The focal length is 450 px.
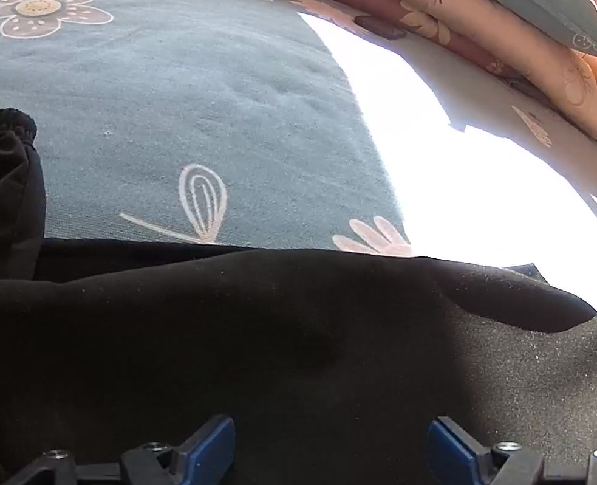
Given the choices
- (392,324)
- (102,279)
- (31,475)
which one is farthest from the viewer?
(392,324)

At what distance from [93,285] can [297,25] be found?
0.509m

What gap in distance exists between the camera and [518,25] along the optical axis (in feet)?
2.781

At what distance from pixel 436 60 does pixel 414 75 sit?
0.668ft

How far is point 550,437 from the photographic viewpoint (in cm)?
20.2

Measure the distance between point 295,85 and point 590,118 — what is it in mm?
920

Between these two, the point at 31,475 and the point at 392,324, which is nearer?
the point at 31,475

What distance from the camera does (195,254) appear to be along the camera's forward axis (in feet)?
0.651

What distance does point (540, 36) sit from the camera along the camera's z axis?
870mm

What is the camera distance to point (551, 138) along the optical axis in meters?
0.712

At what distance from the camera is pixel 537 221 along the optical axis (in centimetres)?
40.5

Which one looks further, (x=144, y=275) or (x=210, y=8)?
(x=210, y=8)

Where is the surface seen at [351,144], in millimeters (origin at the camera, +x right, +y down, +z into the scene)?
(41, -79, 355)

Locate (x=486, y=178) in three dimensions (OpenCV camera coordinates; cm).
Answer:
(18.6, -6.9, 42.5)

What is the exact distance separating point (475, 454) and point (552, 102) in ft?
3.616

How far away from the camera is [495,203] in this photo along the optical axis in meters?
0.389

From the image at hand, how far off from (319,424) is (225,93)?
10.43 inches

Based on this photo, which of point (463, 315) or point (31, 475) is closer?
point (31, 475)

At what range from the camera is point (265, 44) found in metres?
0.454

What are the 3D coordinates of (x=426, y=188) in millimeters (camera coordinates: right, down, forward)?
(101, -46, 354)

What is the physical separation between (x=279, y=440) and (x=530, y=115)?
812 mm

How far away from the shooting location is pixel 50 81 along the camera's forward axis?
274 mm

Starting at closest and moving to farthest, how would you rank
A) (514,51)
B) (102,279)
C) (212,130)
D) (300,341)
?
(102,279), (300,341), (212,130), (514,51)
